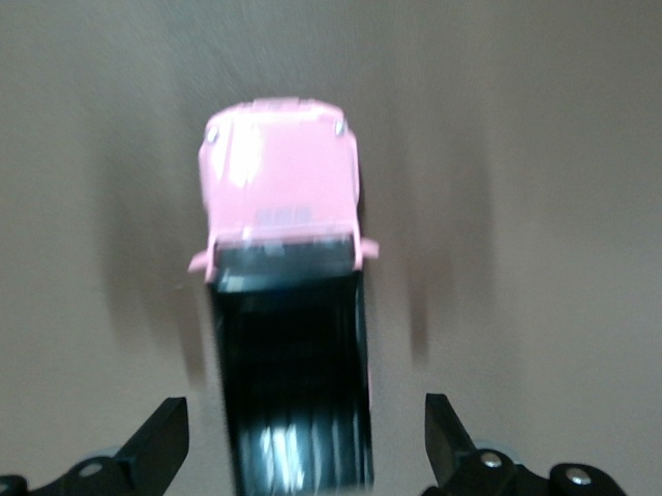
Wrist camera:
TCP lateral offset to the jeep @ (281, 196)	0.7cm left.
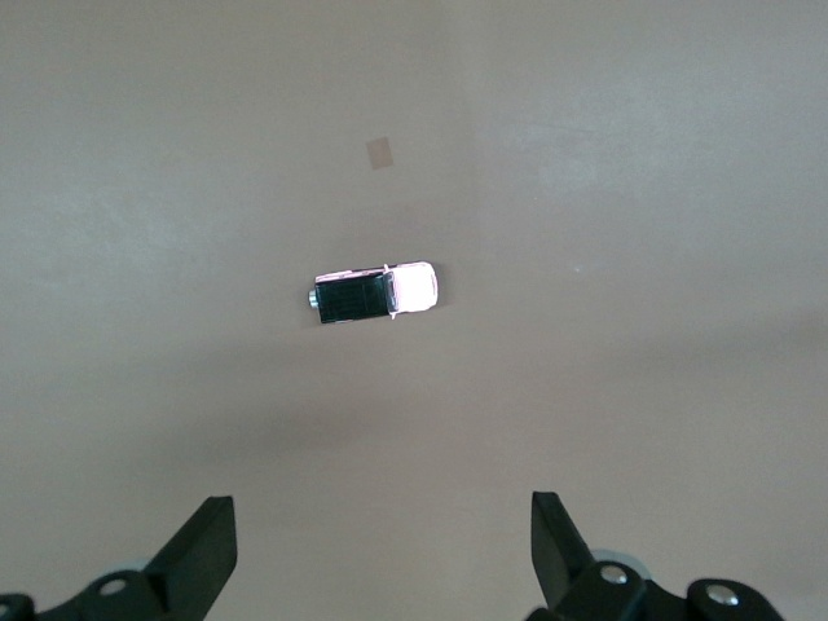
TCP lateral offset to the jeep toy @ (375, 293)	3.4cm left.
